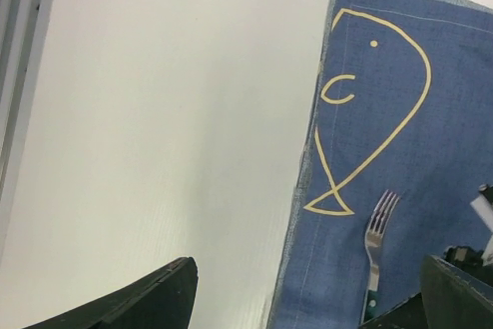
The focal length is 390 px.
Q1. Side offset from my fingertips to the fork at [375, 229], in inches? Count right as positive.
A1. +2.7

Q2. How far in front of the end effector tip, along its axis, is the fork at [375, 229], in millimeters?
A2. 162

